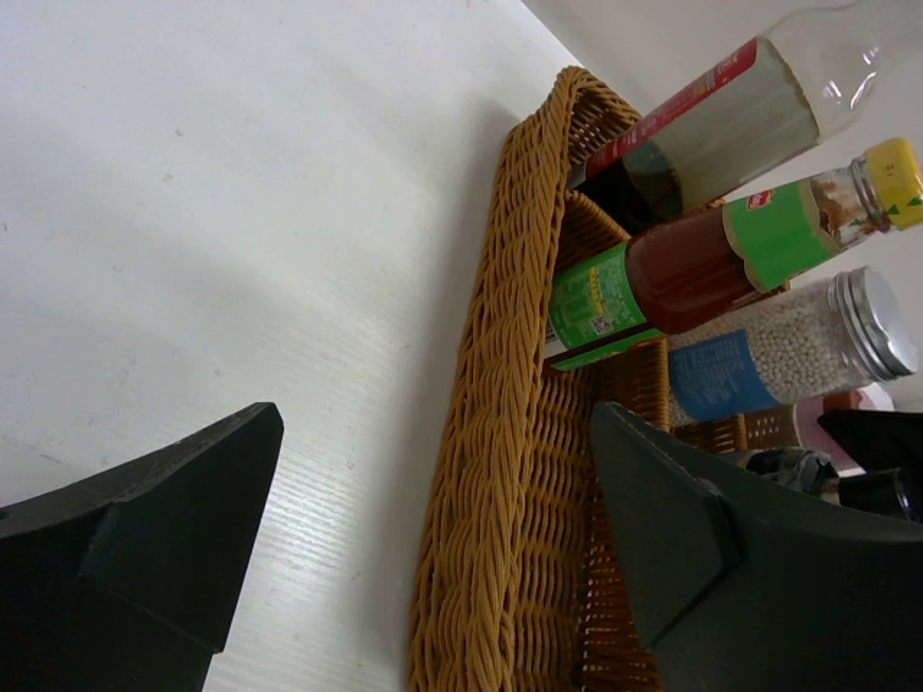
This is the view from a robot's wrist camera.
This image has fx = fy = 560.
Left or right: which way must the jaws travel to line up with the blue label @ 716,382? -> right
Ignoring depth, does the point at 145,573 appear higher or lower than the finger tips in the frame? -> lower
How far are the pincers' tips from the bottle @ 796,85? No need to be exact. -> roughly 248 millimetres
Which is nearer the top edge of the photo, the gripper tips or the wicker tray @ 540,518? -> the gripper tips
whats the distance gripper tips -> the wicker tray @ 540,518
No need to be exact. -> roughly 166 millimetres
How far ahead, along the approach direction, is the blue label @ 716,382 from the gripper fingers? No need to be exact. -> roughly 106 millimetres
